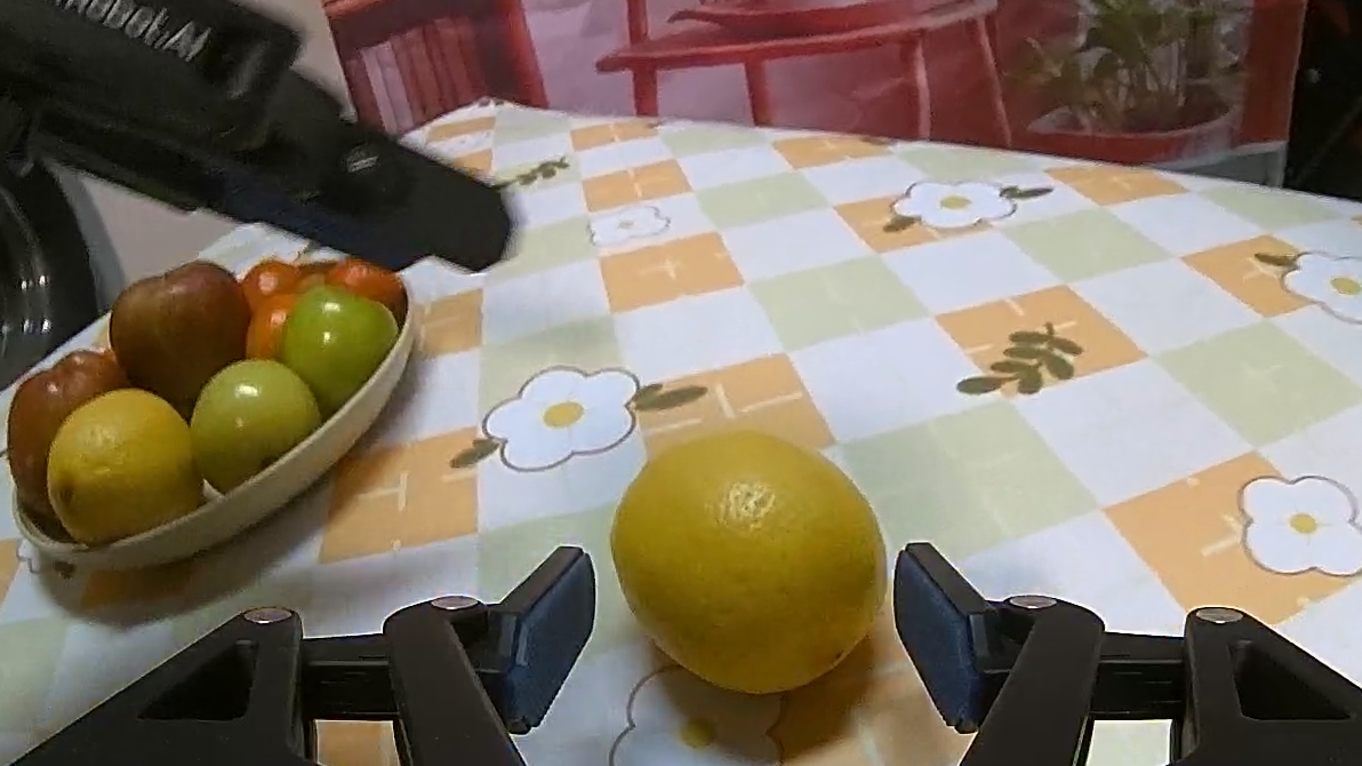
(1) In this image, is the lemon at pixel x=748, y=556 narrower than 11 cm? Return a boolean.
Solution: true
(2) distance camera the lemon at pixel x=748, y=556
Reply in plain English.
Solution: I'd say 14.2 cm.
